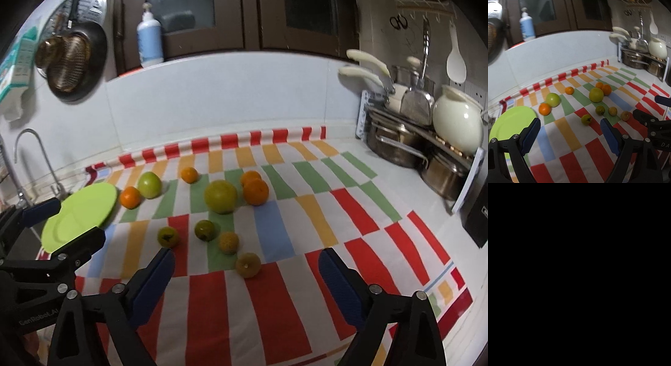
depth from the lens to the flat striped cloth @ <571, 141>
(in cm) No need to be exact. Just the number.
19
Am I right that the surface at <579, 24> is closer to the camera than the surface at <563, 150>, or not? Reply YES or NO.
NO
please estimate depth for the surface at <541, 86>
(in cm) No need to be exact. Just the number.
41
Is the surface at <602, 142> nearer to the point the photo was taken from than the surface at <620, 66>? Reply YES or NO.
YES
